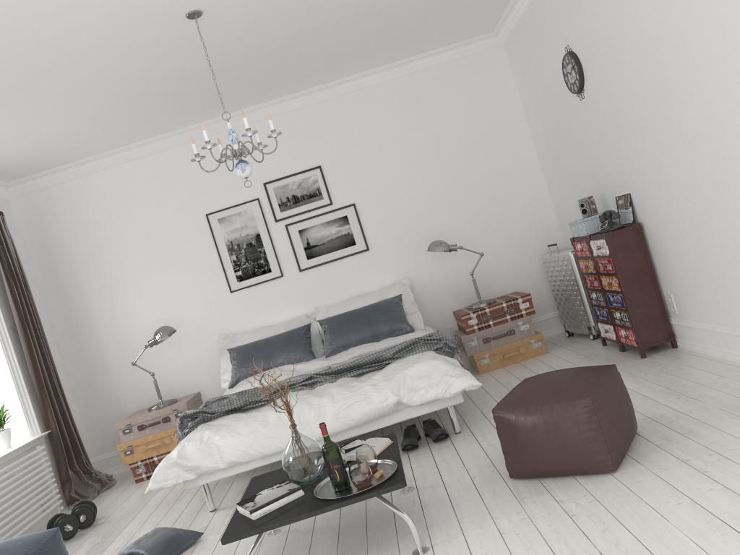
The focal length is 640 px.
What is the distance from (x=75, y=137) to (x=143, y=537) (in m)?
3.50

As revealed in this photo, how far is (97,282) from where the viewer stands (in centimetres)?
630

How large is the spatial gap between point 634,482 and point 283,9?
3.53 m

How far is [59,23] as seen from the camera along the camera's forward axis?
11.7 feet

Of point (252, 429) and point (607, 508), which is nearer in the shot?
point (607, 508)

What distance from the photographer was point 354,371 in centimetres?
445

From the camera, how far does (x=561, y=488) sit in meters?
2.90

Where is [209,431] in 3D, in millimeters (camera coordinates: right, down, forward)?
(-1032, 990, 4131)

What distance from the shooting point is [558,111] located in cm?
545

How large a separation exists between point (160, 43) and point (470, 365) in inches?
152

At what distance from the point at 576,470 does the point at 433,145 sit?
4.06 metres

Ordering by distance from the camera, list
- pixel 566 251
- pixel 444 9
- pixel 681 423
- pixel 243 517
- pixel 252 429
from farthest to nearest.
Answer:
pixel 566 251, pixel 444 9, pixel 252 429, pixel 681 423, pixel 243 517

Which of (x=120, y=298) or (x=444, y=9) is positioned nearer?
(x=444, y=9)

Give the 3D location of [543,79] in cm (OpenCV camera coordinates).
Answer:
(151, -172, 557)

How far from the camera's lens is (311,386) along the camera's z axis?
14.7ft

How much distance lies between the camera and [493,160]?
6.35m

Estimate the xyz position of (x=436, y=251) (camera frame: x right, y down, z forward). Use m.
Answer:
(0.60, -0.23, 5.79)

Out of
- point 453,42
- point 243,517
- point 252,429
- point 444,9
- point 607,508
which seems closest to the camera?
point 607,508

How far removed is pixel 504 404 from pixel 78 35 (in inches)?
126

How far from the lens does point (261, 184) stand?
632 cm

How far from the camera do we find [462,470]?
138 inches

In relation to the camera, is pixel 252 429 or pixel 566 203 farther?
pixel 566 203

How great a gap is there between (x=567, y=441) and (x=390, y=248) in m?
3.65
